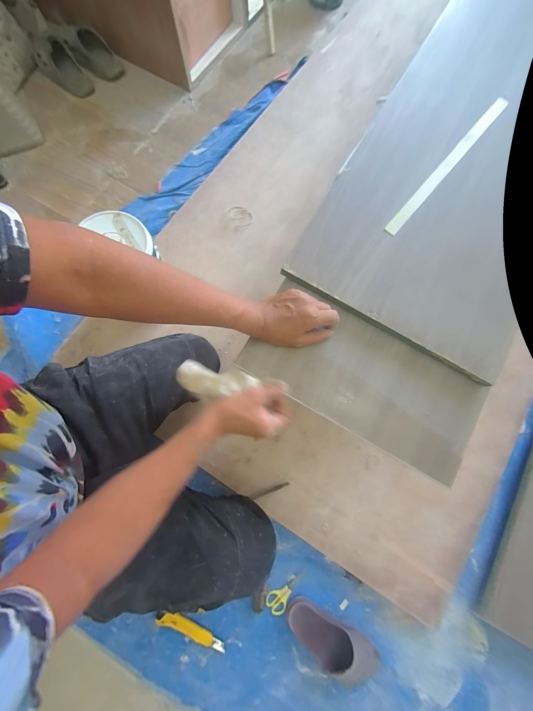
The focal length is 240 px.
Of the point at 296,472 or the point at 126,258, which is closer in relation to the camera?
the point at 126,258

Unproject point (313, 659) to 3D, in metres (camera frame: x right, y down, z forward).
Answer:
(0.114, 0.735, 0.582)

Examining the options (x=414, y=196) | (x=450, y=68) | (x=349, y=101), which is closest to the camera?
(x=414, y=196)

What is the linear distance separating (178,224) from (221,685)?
1235 mm

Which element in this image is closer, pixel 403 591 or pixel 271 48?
pixel 403 591

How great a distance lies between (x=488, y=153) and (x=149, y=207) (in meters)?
0.90

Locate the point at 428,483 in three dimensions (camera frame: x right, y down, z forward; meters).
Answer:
(0.420, 0.331, 0.623)

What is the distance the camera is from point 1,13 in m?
0.78

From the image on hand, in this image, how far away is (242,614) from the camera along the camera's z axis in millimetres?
588

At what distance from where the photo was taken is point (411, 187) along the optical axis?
448mm

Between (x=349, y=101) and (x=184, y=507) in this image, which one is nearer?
(x=184, y=507)

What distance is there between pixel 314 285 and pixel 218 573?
0.50 meters

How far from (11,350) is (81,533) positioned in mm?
708

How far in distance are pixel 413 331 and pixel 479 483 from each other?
0.54 meters

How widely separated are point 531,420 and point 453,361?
22.59 inches

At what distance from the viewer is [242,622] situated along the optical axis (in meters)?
0.58

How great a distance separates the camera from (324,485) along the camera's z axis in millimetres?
631

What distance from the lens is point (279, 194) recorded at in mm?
815

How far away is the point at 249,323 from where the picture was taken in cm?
35.4

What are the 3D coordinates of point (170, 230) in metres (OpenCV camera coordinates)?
(-0.308, -0.401, 0.772)

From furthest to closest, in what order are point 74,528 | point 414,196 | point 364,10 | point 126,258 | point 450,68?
1. point 364,10
2. point 450,68
3. point 414,196
4. point 74,528
5. point 126,258

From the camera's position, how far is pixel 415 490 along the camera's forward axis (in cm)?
62.4

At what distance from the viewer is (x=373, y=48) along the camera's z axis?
93.9 cm
